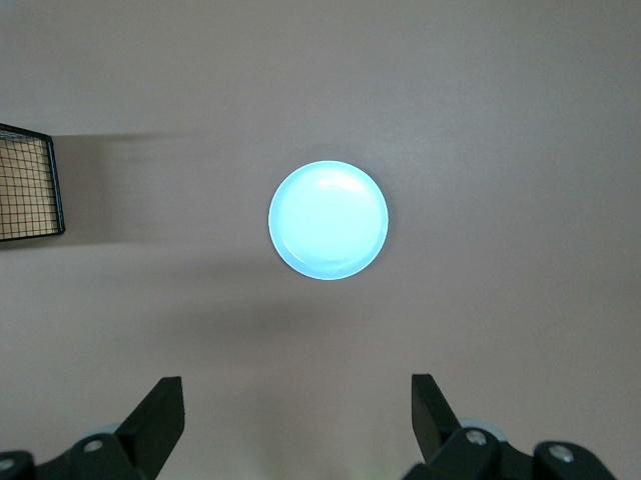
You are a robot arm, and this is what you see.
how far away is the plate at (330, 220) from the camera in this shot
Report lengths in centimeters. 61.5 cm
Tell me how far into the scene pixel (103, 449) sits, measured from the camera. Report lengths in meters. 0.102 m
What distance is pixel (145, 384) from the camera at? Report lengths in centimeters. 65.7 cm
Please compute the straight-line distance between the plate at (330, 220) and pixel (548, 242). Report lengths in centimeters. 34.7 cm
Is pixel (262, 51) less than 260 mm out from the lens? no
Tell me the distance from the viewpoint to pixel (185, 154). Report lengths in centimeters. 61.0 cm
